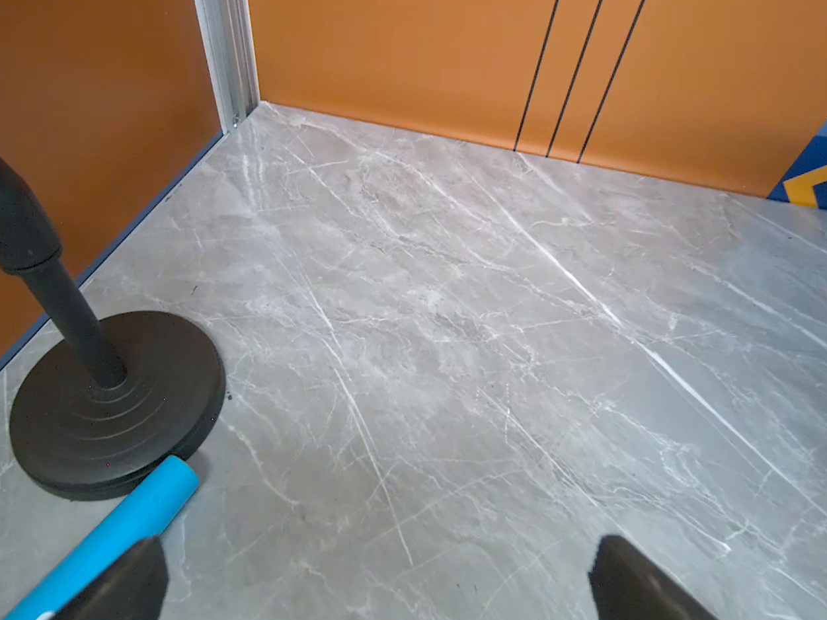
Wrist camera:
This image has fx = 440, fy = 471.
the round stand at column 119, row 407 distance from fingertips ... 206 millimetres.
